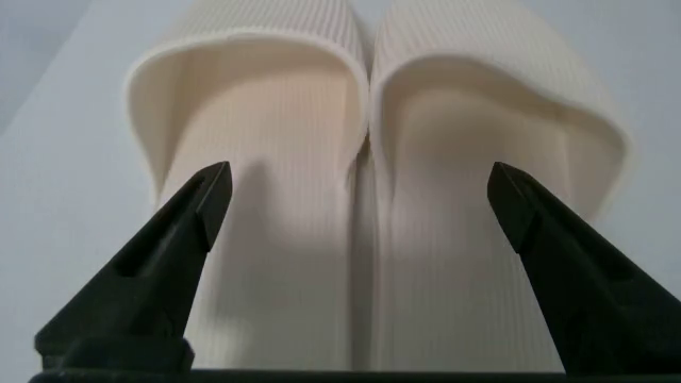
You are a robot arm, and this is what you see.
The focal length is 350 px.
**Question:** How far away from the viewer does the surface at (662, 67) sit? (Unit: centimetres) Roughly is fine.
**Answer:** 21 cm

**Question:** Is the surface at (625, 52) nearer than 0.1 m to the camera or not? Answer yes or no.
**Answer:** No

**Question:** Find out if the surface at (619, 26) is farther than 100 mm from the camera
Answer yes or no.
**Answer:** Yes

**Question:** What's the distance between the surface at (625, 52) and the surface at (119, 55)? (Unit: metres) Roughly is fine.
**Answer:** 0.32 m

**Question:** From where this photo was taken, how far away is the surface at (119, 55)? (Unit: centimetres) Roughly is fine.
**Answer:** 23 cm

